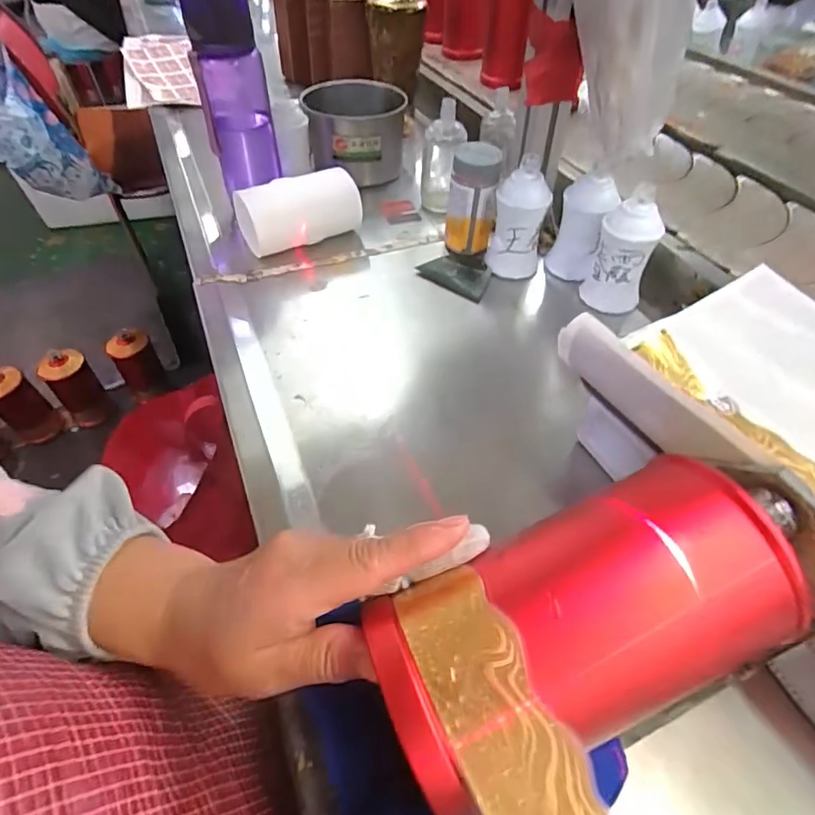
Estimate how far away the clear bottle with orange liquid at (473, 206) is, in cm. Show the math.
Endpoints: (481, 141), (463, 255)
Actual span ≈ 12.8 cm
Span in pixels = √((481 − 463)² + (255 − 141)²) = 115 px
Focal length ≈ 510 px
Distance = focal length × actual span / span in pixels = 510 × 12.8 / 115 = 56.8 cm
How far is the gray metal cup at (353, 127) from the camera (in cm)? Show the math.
Endpoints: (360, 79), (360, 188)
Actual span ≈ 15.3 cm
Span in pixels = 188 − 79 = 109 px
Distance = focal length × actual span / span in pixels = 510 × 15.3 / 109 = 71.6 cm
